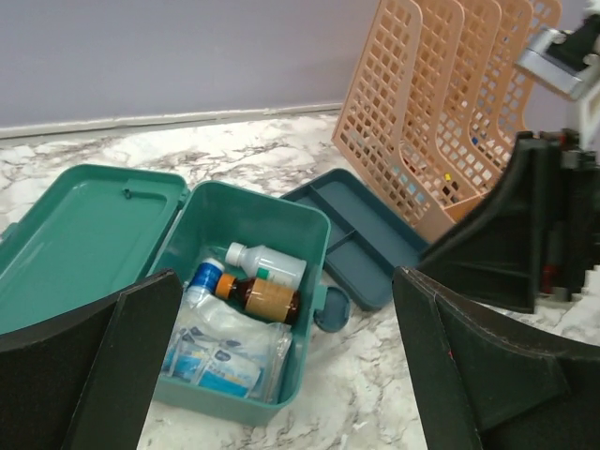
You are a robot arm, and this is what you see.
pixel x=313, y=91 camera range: 736 millimeters.
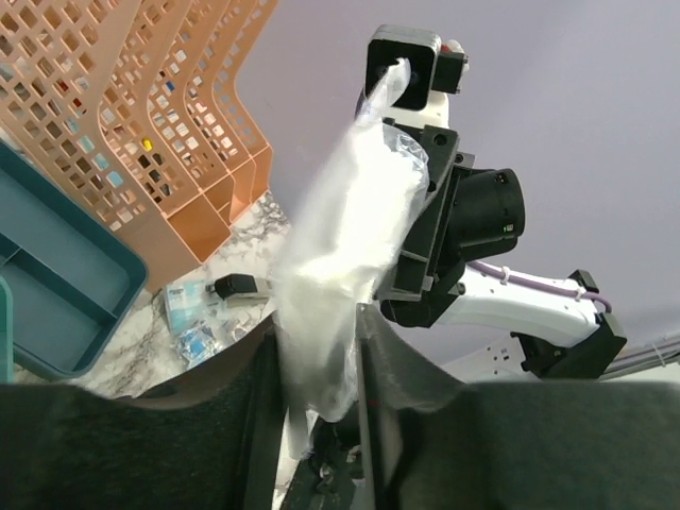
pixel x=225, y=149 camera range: 643 millimeters.
